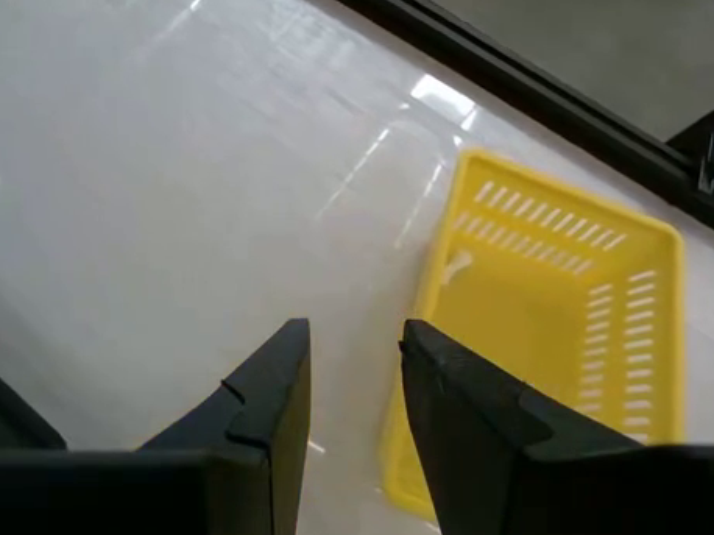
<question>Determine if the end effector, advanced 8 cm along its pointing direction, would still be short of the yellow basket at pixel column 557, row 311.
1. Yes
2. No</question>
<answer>1.</answer>
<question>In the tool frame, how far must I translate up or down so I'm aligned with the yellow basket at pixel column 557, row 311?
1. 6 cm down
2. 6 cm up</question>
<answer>1.</answer>
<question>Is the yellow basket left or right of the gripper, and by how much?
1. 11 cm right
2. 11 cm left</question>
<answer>1.</answer>
